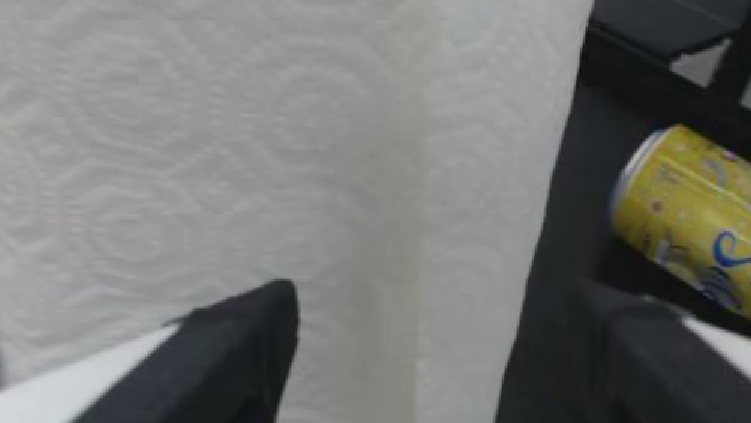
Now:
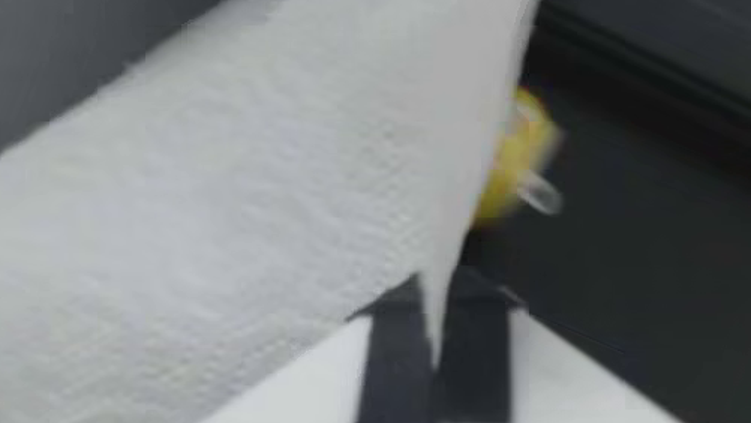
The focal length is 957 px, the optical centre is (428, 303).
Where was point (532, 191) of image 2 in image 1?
out of view
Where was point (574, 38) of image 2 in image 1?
out of view
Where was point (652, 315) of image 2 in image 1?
out of view
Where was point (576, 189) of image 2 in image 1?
out of view
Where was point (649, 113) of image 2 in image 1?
out of view
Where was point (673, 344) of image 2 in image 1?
out of view
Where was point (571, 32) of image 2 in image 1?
out of view
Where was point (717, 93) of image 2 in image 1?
out of view
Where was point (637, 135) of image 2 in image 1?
out of view
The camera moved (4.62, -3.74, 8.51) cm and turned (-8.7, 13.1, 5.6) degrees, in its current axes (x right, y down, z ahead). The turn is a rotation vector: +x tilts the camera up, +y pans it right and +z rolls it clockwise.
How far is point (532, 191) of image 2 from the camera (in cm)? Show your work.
In image 1: out of view, so can't triangulate
Depth by eye ~ 42.6 cm
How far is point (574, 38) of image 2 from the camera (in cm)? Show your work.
In image 1: out of view, so can't triangulate
Depth by eye ~ 53.0 cm
